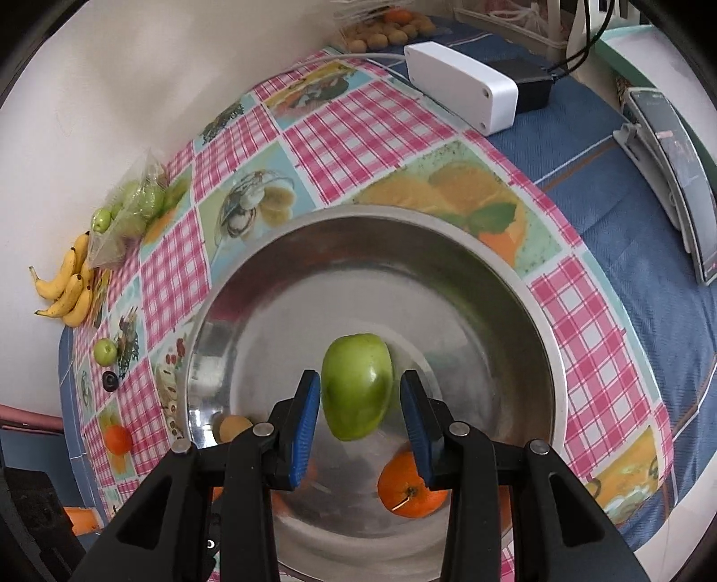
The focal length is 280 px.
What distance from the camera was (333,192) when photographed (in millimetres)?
199

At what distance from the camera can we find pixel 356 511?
14.1 cm

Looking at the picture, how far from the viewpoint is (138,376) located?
0.241 meters

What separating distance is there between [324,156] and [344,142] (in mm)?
22

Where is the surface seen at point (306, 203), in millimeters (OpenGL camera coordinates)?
(-41, 82, -205)

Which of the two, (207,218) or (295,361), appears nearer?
(295,361)

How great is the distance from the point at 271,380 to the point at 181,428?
4.96 inches

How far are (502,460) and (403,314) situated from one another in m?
0.104

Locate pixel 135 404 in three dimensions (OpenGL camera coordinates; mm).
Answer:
(-269, -117, -237)

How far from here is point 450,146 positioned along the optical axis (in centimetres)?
17.6

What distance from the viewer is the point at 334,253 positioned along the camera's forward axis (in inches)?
6.73

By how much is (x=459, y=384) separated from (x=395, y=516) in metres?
0.093

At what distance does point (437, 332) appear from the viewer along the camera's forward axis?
15.0 cm

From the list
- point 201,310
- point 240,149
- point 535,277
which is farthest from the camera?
point 240,149

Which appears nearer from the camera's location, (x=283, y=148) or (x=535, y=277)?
(x=535, y=277)

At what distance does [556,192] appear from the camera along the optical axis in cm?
14.2

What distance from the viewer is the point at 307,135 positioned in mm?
226
